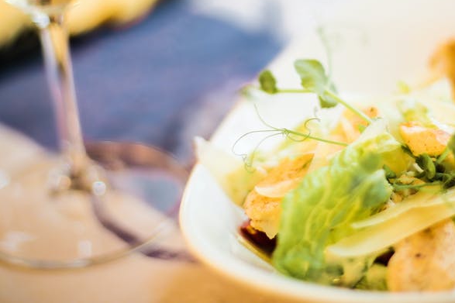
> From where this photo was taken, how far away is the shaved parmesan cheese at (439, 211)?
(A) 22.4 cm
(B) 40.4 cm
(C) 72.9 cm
B
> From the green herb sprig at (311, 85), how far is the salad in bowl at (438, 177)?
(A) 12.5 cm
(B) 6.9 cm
B
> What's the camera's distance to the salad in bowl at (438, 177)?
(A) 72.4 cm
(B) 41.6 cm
B
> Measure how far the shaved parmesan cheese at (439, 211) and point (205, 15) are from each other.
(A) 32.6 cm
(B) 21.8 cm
A
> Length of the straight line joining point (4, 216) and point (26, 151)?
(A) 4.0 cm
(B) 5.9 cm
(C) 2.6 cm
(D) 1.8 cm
B
